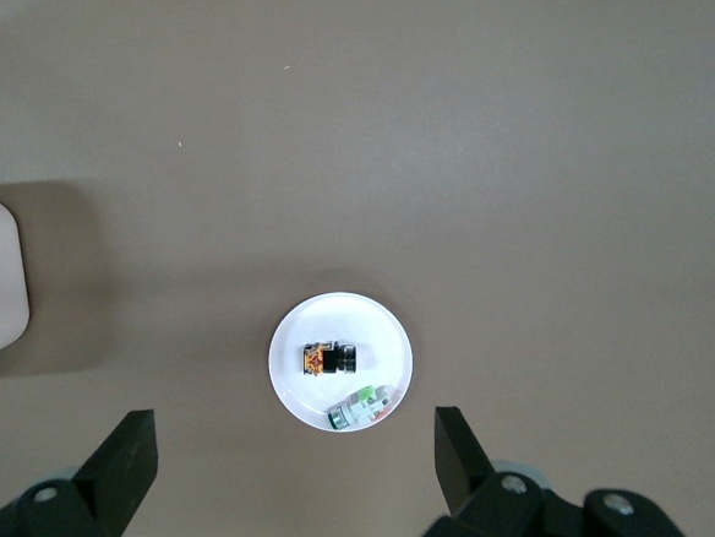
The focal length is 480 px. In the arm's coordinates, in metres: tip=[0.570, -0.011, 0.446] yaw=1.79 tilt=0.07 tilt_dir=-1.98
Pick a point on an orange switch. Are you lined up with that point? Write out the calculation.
Orange switch: at (332, 357)
Spot straight below the gripper: (335, 265)
Offset right in the image ≈ -0.005 m
Offset up in the image ≈ -0.114 m
Image right, in the arm's axes = (cos(yaw), sin(yaw)) = (cos(1.79), sin(1.79)) = (-0.217, 0.976)
Image up, in the arm's axes = (-sin(yaw), cos(yaw)) = (-0.976, -0.217)
Move = offset right · image right + offset up · image up = -0.005 · (-0.217, 0.976) + (-0.114) · (-0.976, -0.217) = (0.112, 0.020) m
Target = tip + move = (0.570, -0.011) + (0.112, 0.020) = (0.682, 0.009) m
Distance to move = √(0.112² + 0.020²) = 0.114 m
Lined up (within 0.02 m)? 0.114 ≥ 0.02, so no
